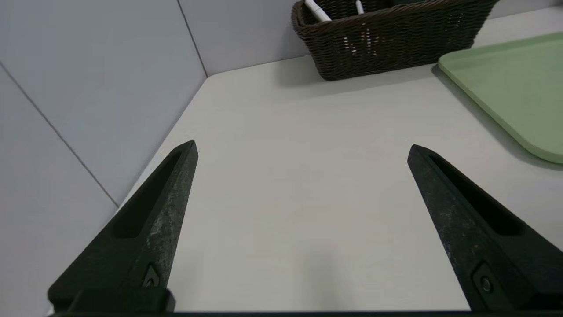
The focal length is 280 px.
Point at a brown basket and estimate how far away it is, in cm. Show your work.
Pixel: (387, 42)
Endpoints: (302, 40), (473, 40)
Span in pixels = 473 - 302 = 171 px
True span ≈ 25.2 cm
Depth = focal length · true span / span in pixels = 280 · 25.2 / 171 = 41.3 cm
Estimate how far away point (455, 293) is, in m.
0.186
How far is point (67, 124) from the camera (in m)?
0.288
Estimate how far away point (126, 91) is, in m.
0.388
